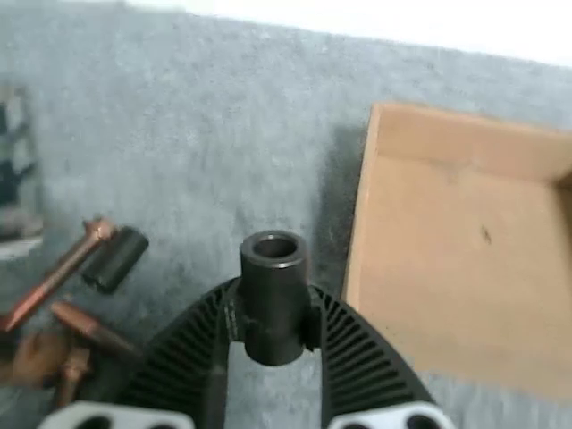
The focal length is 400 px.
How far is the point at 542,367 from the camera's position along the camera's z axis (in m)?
0.194

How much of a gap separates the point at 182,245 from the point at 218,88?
154 mm

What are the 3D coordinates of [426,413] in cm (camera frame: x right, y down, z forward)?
(2.3, 3.5, 7.2)

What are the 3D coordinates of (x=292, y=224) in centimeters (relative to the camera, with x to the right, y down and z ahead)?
(-0.2, 0.6, 24.1)

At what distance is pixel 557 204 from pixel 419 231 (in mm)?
99

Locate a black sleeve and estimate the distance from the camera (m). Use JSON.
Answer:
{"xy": [273, 268], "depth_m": 0.099}

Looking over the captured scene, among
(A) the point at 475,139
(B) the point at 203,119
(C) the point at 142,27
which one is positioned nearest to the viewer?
(A) the point at 475,139

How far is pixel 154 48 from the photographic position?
14.02 inches

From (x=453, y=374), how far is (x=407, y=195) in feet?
0.370

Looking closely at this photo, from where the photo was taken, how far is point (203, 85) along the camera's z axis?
0.327 m

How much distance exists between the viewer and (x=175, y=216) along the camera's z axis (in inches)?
9.46

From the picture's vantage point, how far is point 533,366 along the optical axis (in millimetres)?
194

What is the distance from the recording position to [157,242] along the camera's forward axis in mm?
228

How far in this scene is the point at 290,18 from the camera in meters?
0.390

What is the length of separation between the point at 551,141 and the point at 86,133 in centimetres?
30.7

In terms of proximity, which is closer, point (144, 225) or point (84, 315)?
point (84, 315)

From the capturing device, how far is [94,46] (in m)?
0.352

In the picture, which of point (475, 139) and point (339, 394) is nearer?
point (339, 394)
